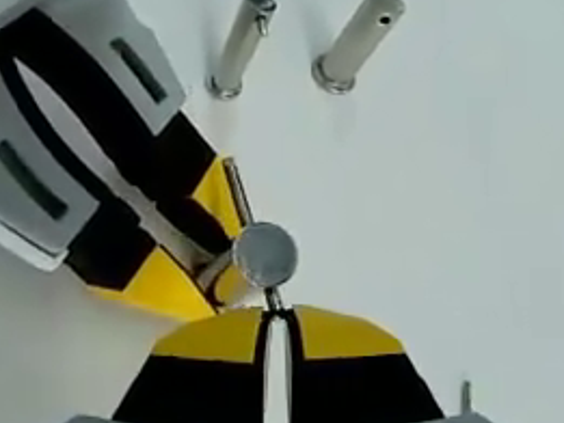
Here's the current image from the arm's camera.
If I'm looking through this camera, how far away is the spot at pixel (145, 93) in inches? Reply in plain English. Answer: I'd estimate 5.5 in.
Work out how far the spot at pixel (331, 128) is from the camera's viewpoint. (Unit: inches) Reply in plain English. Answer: Roughly 9.3 in from the viewpoint.
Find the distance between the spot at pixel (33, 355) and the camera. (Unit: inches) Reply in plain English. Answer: About 5.9 in.
